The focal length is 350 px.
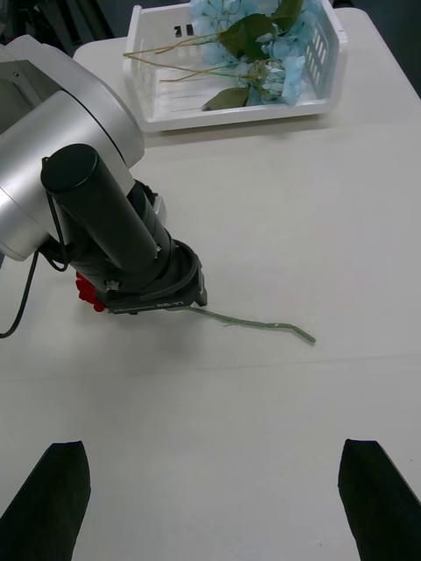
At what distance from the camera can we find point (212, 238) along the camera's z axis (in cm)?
50.8

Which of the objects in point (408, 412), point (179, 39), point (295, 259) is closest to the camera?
point (408, 412)

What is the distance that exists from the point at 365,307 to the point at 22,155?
15.52 inches

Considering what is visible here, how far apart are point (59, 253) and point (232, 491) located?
27.9 centimetres

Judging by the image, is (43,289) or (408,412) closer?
(408,412)

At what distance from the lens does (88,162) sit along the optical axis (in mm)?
211

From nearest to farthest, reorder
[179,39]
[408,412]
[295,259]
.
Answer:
1. [408,412]
2. [295,259]
3. [179,39]

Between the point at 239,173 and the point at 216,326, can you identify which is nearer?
the point at 216,326

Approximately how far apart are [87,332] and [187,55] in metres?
0.65

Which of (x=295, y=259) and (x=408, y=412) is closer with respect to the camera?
(x=408, y=412)

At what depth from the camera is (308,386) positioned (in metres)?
0.38

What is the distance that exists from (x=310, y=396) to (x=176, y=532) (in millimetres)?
190

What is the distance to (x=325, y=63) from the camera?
1.954ft

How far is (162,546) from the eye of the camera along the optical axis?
321 mm

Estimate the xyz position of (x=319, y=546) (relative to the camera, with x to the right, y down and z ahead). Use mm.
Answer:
(103, 241, 310)

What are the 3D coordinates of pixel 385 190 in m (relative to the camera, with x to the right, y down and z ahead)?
(0.275, -0.140, 0.524)

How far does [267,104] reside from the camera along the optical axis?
0.60 m

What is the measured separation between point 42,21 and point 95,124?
1128mm

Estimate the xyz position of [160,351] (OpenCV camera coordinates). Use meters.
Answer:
(-0.055, 0.086, 0.424)

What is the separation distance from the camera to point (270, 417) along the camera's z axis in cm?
37.1

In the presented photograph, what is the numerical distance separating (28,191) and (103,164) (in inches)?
2.17

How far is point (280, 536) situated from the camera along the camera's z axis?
31.6cm

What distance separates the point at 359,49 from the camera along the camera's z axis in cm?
74.4
